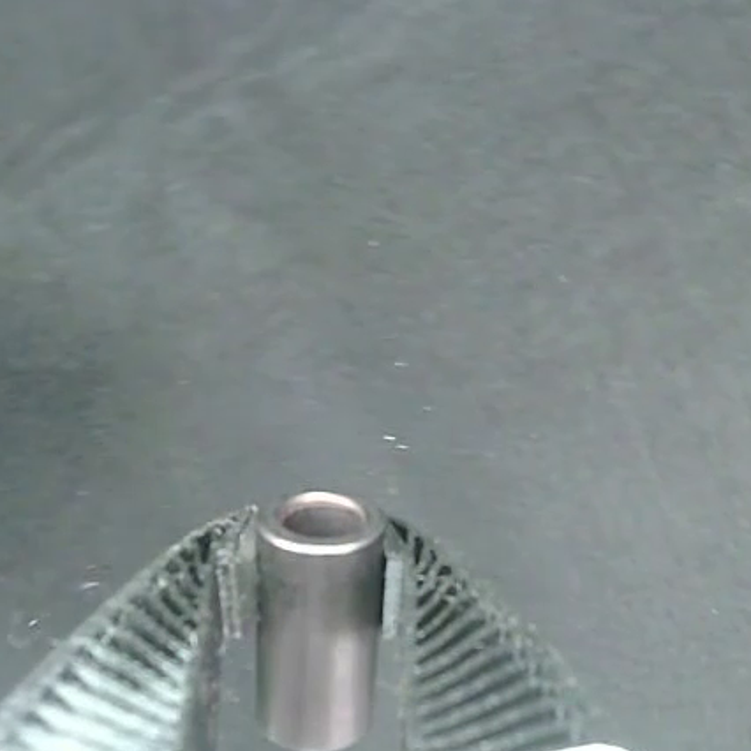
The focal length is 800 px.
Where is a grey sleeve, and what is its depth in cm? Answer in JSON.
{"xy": [318, 637], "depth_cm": 12.0}
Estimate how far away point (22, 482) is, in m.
0.220
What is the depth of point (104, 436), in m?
0.217
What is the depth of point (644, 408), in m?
0.210
